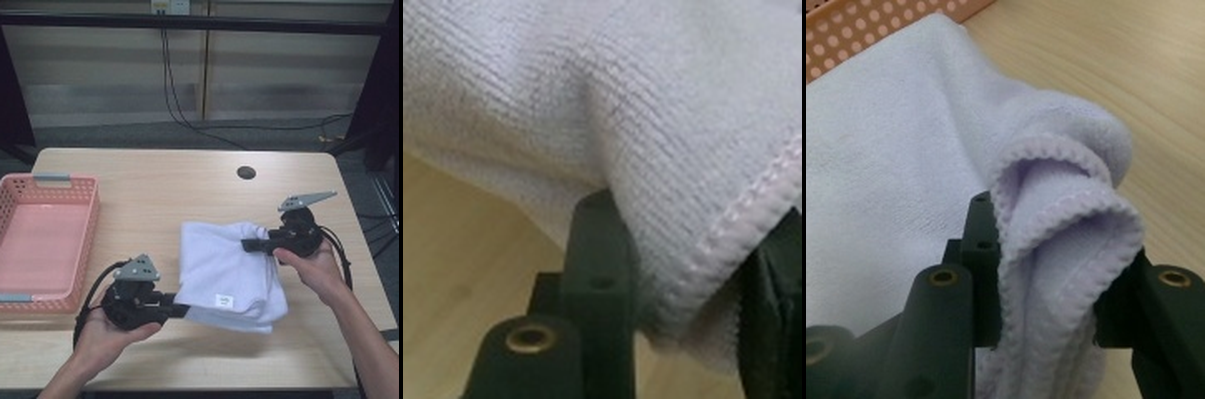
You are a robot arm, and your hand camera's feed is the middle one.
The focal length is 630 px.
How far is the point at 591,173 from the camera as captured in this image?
109mm

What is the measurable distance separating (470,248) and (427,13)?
0.391 ft

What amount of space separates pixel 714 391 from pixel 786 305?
135 millimetres

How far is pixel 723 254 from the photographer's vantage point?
0.089 metres

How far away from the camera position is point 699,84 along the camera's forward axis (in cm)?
10.0

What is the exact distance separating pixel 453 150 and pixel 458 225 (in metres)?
0.094

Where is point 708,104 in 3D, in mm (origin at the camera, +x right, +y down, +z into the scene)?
(17, -15, 97)

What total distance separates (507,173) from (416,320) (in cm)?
8.9

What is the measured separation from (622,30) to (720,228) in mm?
39

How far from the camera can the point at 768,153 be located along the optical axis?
0.310 feet

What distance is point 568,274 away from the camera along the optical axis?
8.1cm

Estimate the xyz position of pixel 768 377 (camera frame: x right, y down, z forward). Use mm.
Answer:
(22, 23, 81)

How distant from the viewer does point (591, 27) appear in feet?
0.341

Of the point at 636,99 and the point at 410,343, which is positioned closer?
the point at 636,99

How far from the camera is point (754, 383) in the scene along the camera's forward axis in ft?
0.289

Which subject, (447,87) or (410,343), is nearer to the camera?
(447,87)

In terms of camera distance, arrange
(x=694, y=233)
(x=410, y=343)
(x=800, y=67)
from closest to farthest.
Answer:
(x=694, y=233), (x=800, y=67), (x=410, y=343)

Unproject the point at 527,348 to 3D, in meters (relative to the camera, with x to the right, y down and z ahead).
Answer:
(-0.008, 0.016, 0.068)

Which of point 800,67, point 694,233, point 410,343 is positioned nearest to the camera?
point 694,233

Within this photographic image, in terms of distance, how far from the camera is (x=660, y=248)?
0.093 meters

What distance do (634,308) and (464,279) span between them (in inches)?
5.14

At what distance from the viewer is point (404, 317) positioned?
19.2cm
